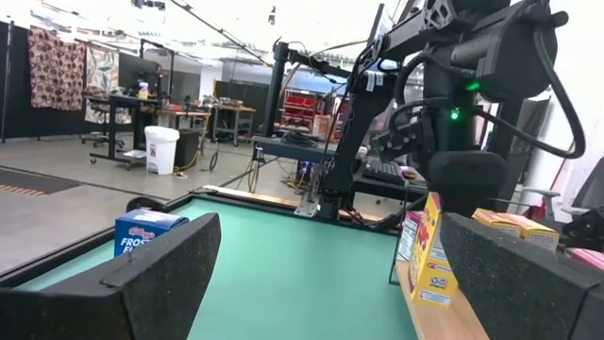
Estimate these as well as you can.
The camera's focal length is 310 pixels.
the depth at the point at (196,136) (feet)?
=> About 17.5 feet.
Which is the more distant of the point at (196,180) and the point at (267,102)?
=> The point at (196,180).
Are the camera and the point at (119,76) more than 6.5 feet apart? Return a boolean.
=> True
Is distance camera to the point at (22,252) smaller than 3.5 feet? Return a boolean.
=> False
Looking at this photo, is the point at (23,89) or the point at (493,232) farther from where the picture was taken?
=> The point at (23,89).
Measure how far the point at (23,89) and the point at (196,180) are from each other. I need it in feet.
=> About 10.8 feet.
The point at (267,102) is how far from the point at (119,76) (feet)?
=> About 14.8 feet.
